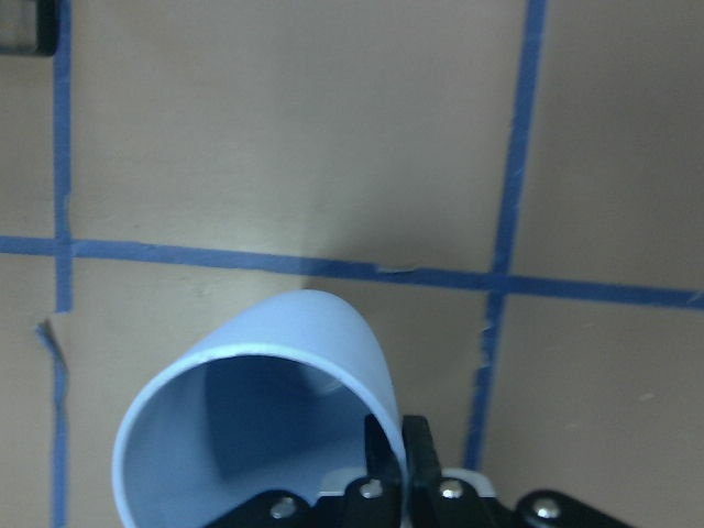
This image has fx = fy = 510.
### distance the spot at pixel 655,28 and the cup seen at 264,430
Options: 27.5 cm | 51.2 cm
27.5 cm

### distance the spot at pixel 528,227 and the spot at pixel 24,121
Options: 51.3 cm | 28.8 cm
28.8 cm

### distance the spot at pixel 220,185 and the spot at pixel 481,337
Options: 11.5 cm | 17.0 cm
17.0 cm

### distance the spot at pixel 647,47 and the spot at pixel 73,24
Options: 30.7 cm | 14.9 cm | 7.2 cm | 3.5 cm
30.7 cm

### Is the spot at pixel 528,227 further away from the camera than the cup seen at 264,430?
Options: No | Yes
Yes

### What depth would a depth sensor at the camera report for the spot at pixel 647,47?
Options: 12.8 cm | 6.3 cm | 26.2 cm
26.2 cm

